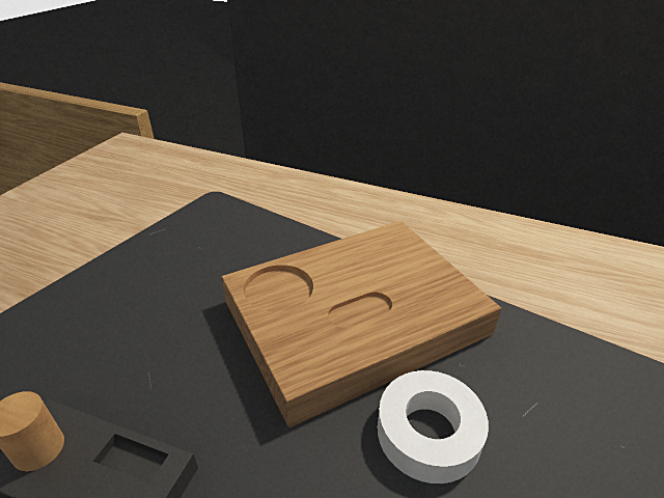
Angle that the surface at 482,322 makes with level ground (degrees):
89
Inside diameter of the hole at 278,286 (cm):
5
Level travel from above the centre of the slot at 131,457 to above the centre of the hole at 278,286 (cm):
14
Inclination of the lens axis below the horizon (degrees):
37
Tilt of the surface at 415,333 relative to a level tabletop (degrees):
0
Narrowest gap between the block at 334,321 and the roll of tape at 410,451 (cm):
1
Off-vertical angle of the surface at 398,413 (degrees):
90
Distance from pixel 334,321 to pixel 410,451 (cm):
10
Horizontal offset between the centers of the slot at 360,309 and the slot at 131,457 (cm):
17
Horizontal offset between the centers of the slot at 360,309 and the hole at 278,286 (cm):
6
